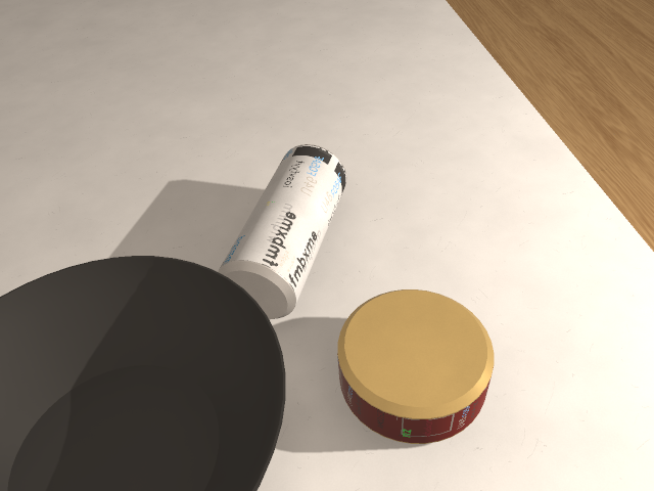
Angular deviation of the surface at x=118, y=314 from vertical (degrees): 42°
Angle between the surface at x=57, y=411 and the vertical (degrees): 90°
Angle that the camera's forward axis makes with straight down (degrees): 46°
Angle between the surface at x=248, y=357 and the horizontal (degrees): 51°
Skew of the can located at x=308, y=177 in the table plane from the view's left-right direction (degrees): 74°
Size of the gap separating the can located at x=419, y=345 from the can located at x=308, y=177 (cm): 4 centimeters
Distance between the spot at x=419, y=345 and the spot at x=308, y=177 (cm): 15 centimeters
